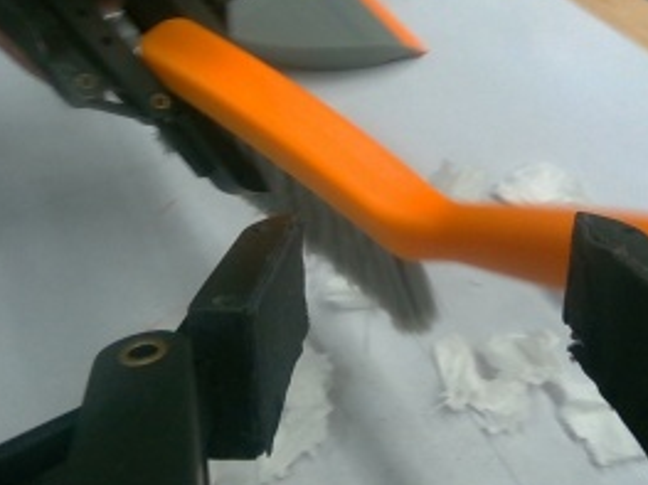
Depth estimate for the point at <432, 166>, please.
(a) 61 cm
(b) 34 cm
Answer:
(b)
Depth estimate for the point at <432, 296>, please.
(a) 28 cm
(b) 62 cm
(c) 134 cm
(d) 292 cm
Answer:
(a)
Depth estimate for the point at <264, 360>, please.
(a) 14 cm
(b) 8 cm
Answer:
(b)
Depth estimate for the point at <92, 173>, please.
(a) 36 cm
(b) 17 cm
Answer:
(a)
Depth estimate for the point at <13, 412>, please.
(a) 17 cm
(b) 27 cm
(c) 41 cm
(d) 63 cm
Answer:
(b)
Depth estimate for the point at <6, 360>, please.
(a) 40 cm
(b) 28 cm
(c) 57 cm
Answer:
(b)
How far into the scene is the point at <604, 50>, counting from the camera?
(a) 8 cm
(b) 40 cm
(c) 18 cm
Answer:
(b)
